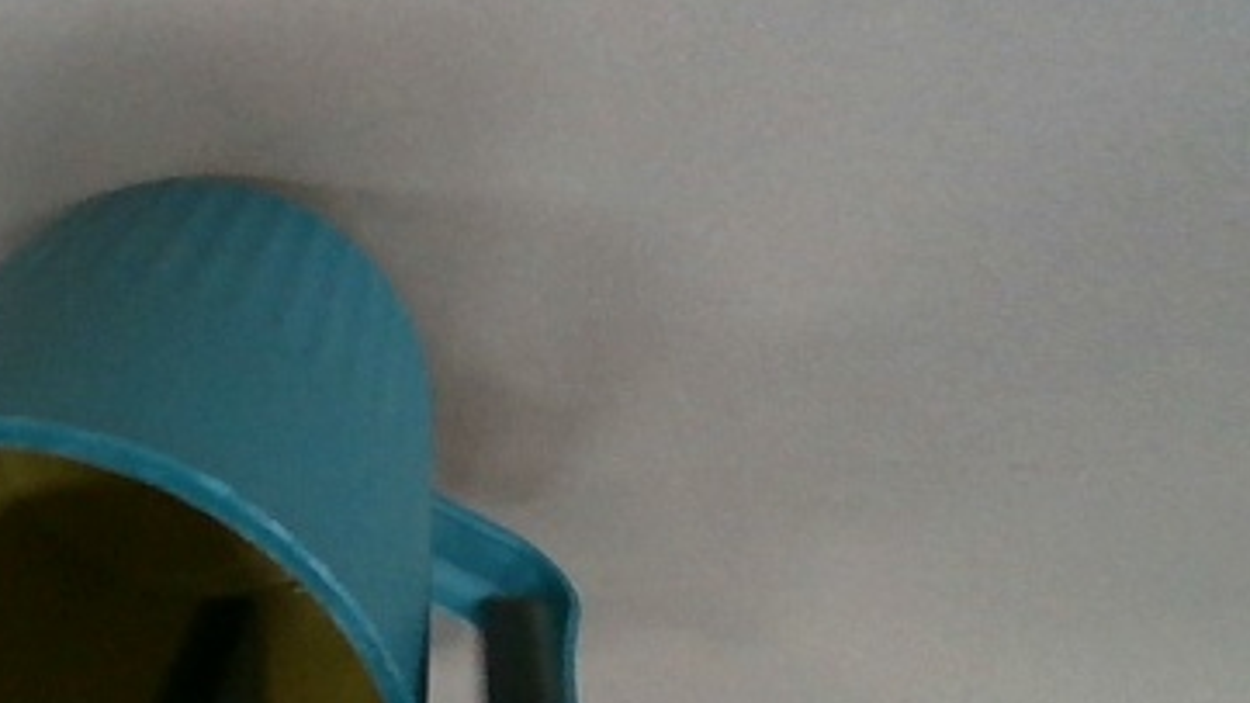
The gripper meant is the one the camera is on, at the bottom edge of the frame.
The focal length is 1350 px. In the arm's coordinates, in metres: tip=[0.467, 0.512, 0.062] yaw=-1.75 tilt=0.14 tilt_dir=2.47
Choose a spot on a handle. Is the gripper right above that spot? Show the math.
Handle: pixel (483, 559)
Spot straight below the gripper: (408, 463)
Gap right in the image ≈ 0.013 m
Gap up in the image ≈ -0.004 m
Image right, in the arm's axes = (cos(yaw), sin(yaw)) = (cos(-1.75), sin(-1.75)) = (-0.178, -0.984)
Image up, in the arm's axes = (-sin(yaw), cos(yaw)) = (0.984, -0.178)
Move = gap right × image right + gap up × image up = 0.013 × (-0.178, -0.984) + (-0.004) × (0.984, -0.178) = (-0.006, -0.012) m
Goal = tip + move = (0.467, 0.512) + (-0.006, -0.012) = (0.461, 0.500) m
Length of the move = √((-0.006)² + (-0.012)²) = 0.013 m
Lined up (within 0.02 m)? 0.013 < 0.02, so yes
